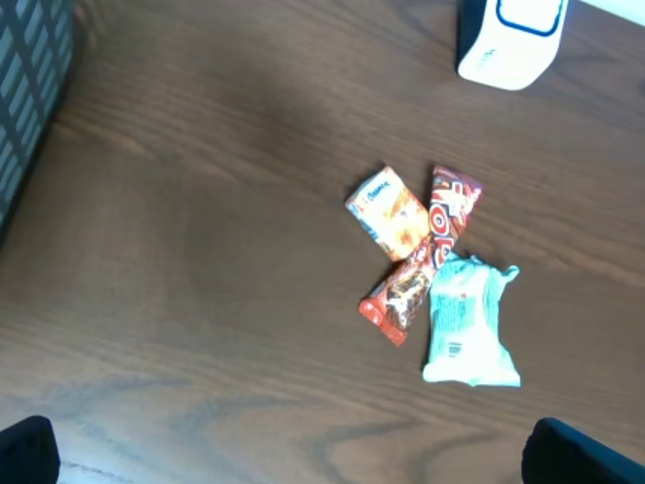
the teal packet near 469,359 horizontal side vs hand: right
fingertip plane to the teal packet near 469,359 (centimeters): 30.3
